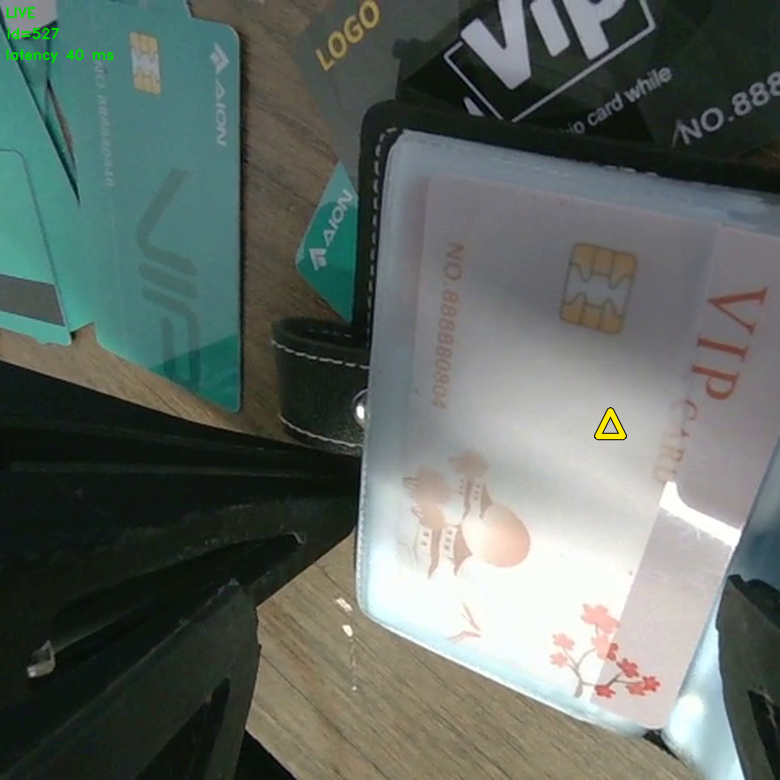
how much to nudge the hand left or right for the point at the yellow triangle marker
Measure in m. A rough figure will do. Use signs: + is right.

0.02

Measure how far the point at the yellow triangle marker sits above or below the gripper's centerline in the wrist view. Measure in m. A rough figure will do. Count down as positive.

-0.03

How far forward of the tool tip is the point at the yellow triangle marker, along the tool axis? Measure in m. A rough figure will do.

0.01

